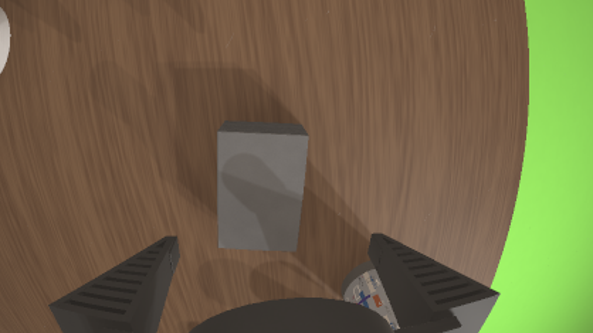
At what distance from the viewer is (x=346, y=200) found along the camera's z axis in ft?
0.889

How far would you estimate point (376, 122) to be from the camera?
25.1 cm

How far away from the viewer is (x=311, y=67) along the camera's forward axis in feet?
0.757

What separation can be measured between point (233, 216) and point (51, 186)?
203 millimetres

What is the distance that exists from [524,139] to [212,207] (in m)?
0.338

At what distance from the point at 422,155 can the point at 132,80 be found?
0.863 ft

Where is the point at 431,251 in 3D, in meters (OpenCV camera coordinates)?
(0.150, 0.093, 0.303)

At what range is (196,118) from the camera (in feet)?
0.767

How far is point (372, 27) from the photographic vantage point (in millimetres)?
225

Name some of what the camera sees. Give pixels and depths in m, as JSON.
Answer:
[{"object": "block", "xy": [260, 184], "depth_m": 0.212}]

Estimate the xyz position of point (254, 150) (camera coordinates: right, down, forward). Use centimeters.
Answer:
(-2.8, -1.1, 20.4)

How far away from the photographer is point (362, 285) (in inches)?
10.61

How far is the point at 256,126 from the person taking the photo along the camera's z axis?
22.0cm

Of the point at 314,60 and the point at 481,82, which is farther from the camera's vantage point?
the point at 481,82

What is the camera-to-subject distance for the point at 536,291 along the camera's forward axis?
1.443 metres

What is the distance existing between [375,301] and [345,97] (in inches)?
6.95
